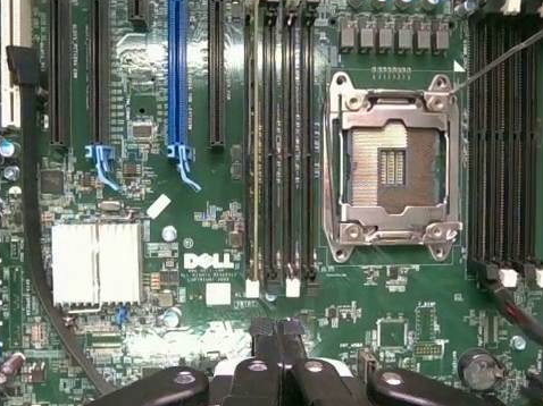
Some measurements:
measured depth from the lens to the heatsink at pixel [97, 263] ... 226 mm
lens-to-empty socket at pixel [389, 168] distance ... 246 mm
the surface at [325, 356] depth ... 248 mm
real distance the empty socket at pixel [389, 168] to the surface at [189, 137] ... 109 mm
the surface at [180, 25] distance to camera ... 230 mm
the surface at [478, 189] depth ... 250 mm
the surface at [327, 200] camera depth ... 244 mm
